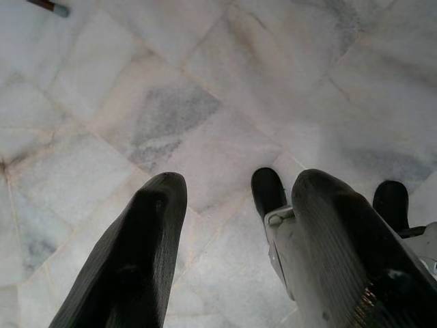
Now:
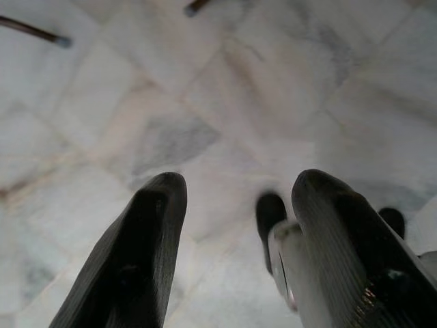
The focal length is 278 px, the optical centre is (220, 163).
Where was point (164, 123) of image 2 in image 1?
[164, 93]
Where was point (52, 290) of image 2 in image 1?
[53, 261]
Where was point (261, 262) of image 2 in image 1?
[262, 232]
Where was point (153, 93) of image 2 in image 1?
[153, 62]
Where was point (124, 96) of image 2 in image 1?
[124, 65]
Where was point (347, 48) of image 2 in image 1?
[352, 13]
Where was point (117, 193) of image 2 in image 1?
[117, 164]
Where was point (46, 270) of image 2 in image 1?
[48, 242]
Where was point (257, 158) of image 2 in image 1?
[259, 127]
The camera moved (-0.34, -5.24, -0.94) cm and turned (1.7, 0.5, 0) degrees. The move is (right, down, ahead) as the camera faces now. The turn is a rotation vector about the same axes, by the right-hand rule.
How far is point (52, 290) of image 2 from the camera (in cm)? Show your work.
Same point in image 1: (53, 261)
Lens distortion: small
With the camera's turn undone = (53, 261) rotated by (-1.7, -0.5, 0) degrees = (48, 271)
Shift in y = 271 - 290 = -19 px
Pixels from centre = 271 - 163 = 108 px
Depth = (focal length × move down - pixels from centre × move ahead) / shift = (278 × (-5.24) - 108 × (-0.94)) / (-19) = (-1456.72 - (-101.52)) / (-19) = -1355.2 / (-19) = 71.3 cm
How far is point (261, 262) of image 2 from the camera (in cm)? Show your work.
Same point in image 1: (262, 232)
Lens distortion: small
With the camera's turn undone = (262, 232) rotated by (-1.7, -0.5, 0) degrees = (260, 241)
Shift in y = 241 - 262 = -21 px
Pixels from centre = 241 - 163 = 78 px
Depth = (focal length × move down - pixels from centre × move ahead) / shift = (278 × (-5.24) - 78 × (-0.94)) / (-21) = (-1456.72 - (-73.32)) / (-21) = -1383.4 / (-21) = 65.9 cm
